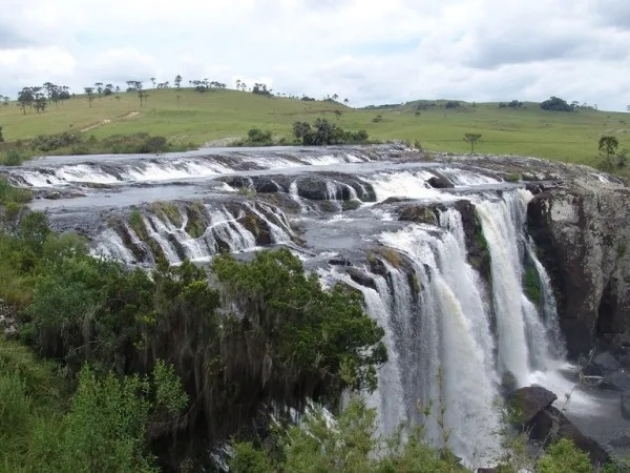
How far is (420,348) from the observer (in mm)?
19364

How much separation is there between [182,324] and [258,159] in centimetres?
3614

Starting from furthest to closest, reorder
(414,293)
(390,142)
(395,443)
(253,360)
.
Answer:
(390,142) → (414,293) → (253,360) → (395,443)

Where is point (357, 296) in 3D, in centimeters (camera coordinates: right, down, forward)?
(88, 126, 1270)

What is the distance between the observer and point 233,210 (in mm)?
23040

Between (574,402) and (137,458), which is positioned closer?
(137,458)

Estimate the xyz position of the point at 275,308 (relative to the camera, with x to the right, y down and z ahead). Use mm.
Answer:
(-697, 1266, 10641)

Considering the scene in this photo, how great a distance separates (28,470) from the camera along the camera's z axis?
25.1ft

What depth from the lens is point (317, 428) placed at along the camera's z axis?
288 inches

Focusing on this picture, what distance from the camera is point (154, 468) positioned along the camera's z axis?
839 centimetres

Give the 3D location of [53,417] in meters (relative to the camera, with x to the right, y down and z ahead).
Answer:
(-3.96, 2.74, 8.93)

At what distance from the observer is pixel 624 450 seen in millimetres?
20918

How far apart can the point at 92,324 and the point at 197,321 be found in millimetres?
1965

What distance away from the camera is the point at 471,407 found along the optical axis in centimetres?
2115

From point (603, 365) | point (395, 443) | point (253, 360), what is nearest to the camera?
point (395, 443)

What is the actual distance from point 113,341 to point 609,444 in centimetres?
1847

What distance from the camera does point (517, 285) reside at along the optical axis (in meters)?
28.7

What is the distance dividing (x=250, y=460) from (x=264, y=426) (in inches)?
86.3

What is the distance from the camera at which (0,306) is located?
12013 millimetres

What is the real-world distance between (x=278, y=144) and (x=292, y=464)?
62986mm

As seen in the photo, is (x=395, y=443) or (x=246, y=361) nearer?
(x=395, y=443)

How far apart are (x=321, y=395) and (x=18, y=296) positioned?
678 cm

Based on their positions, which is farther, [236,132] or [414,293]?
[236,132]
